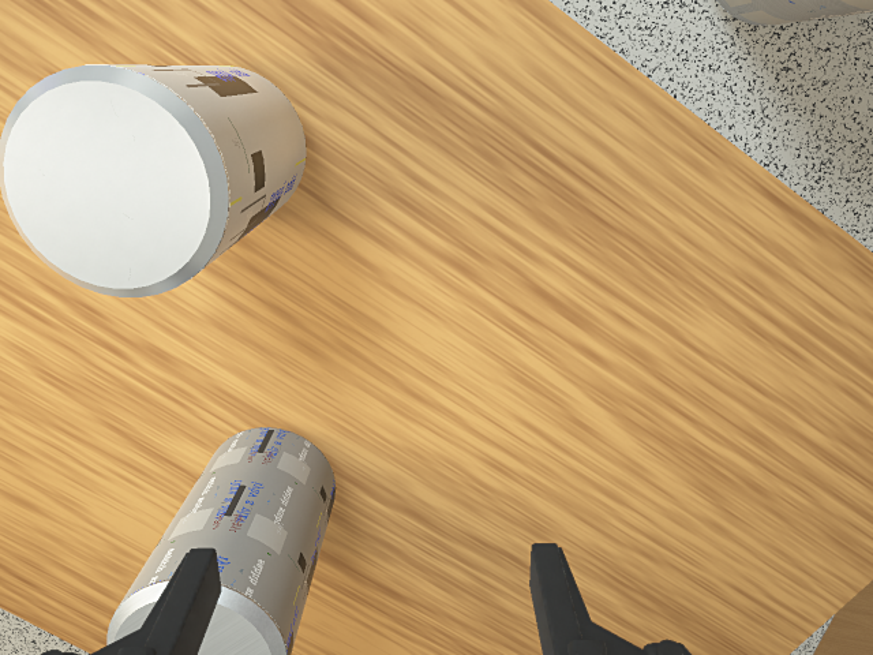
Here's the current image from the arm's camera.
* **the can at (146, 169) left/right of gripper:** left
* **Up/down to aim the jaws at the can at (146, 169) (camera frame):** up
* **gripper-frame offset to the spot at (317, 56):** left 3.4 cm; up 10.8 cm; forward 19.1 cm
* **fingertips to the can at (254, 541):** 13.1 cm
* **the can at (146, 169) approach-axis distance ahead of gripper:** 6.9 cm
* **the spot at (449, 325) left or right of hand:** right
